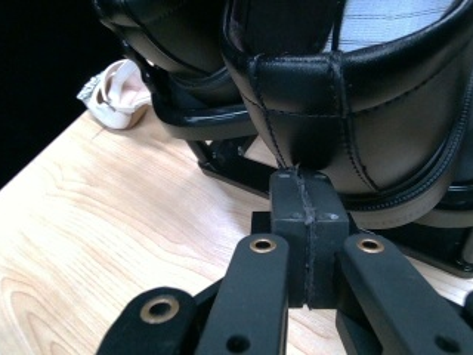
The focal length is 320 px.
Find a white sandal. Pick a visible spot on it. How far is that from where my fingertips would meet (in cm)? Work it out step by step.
Where the fingertips would meet: pixel (296, 196), depth ≈ 11.2 cm
White sandal: pixel (114, 95), depth ≈ 37.6 cm
Ahead = object depth - fingertip depth = 37.6 - 11.2 = 26.4 cm
Right of the fingertips ≈ -19.3 cm
Down from the fingertips ≈ -10.3 cm
Distance = sqrt(ahead^2 + right^2 + down^2) = sqrt(26.4^2 + (-19.3)^2 + (-10.3)^2) = 34.3 cm
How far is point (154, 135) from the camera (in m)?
0.410
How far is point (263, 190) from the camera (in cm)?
30.0
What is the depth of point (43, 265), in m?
0.335
